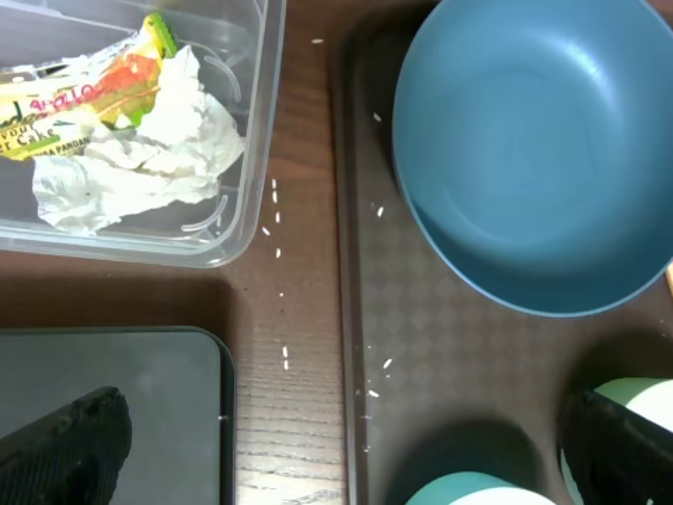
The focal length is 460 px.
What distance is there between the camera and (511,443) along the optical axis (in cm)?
29.7

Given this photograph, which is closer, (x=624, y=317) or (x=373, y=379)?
(x=373, y=379)

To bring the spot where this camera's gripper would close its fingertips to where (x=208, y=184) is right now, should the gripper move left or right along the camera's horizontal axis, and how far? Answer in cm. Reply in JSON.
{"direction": "left", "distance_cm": 6.9}

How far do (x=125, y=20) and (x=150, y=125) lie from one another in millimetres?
74

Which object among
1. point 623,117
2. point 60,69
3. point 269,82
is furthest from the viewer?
point 623,117

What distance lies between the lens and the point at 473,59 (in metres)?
0.288

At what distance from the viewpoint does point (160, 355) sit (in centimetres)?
25.8

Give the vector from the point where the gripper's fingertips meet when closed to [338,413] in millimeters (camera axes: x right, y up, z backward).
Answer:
(1, -65, -184)

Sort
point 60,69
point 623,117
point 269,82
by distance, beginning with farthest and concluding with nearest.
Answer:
point 623,117, point 269,82, point 60,69

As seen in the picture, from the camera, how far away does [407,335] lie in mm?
285

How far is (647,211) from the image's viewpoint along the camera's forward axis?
28.9cm

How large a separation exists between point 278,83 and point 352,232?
0.330 feet

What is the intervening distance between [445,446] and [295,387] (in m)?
0.104

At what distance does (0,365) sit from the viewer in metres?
0.244

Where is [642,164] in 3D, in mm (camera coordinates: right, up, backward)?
(203, 58, -295)

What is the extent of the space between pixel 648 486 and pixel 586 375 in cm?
27.3

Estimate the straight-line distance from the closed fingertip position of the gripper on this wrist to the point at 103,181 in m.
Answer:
0.167

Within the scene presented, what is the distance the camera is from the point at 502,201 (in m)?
0.297

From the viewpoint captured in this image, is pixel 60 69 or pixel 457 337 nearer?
pixel 60 69

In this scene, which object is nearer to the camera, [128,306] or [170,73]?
[170,73]

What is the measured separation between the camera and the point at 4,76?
22.3cm

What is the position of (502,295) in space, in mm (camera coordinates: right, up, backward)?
(94, -24, -254)

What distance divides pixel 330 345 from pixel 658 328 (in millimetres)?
237

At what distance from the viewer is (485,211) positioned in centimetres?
29.5

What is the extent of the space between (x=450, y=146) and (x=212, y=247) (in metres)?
0.160

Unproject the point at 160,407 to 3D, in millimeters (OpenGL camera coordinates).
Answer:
(-99, -88, -258)

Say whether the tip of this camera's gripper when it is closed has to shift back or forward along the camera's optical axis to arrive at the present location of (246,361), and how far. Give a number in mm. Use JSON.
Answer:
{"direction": "forward", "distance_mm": 175}
